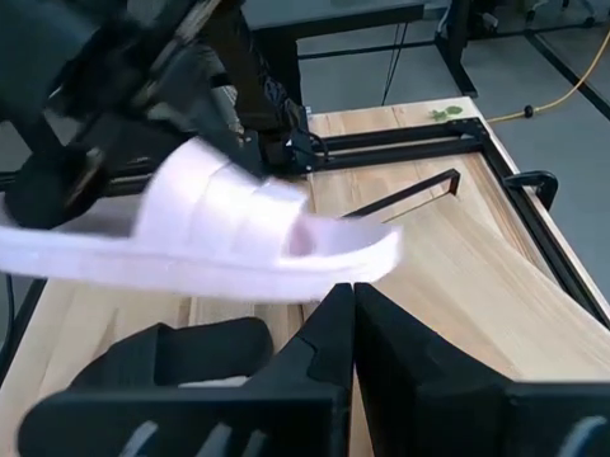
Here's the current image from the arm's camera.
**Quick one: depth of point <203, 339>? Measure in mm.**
498

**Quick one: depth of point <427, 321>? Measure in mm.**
358

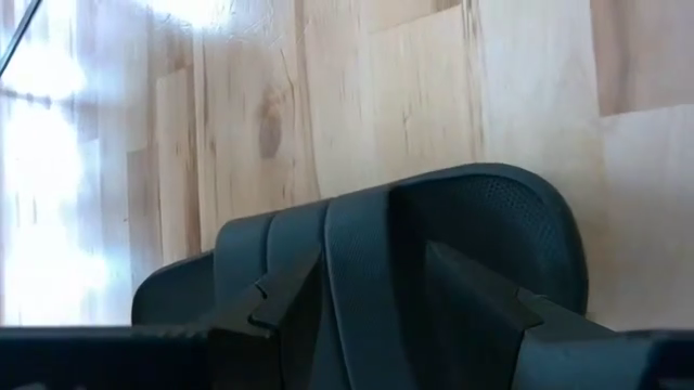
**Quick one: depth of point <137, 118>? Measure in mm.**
278

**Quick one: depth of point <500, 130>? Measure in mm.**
147

